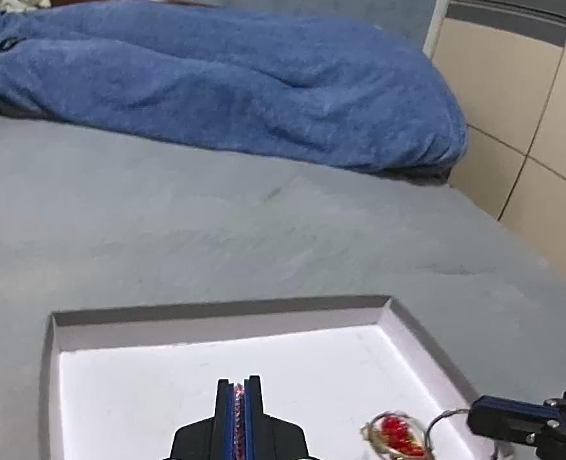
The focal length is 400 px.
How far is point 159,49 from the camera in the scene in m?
0.923

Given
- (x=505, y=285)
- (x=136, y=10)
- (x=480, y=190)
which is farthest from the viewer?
(x=480, y=190)

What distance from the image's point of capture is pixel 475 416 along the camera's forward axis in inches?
7.04

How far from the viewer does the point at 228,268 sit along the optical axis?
0.401m

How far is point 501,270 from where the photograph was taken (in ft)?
2.098

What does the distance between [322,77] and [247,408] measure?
1006 mm

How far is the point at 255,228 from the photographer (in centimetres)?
50.0

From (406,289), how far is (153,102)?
0.641 meters

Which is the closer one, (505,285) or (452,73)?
(505,285)

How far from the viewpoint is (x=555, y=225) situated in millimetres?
1240

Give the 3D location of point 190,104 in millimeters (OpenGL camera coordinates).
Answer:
(-194, 281, -827)

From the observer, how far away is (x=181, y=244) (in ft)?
1.365

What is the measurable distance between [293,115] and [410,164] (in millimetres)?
318

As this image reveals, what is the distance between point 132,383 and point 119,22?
3.339ft

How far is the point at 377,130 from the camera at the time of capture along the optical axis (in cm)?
94.2

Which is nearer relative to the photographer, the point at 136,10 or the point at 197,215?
the point at 197,215

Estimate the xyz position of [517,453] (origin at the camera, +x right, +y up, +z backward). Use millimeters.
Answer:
(215, -183, -264)

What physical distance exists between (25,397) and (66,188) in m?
0.343

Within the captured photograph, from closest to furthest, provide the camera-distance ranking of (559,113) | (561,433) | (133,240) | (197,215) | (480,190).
(561,433)
(133,240)
(197,215)
(559,113)
(480,190)

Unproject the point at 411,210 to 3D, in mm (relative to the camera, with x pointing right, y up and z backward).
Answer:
(257, 44, -770)

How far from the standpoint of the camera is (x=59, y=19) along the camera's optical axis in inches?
35.24

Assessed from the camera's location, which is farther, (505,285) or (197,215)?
(505,285)

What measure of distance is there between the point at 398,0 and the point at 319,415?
2015 millimetres
